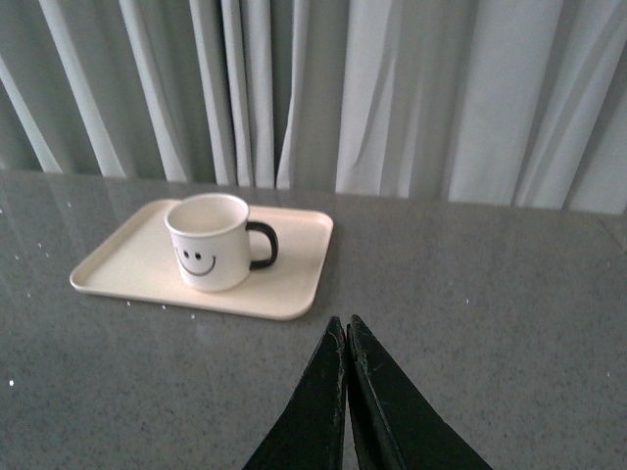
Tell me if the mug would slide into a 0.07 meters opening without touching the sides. nope
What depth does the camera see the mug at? 0.415 meters
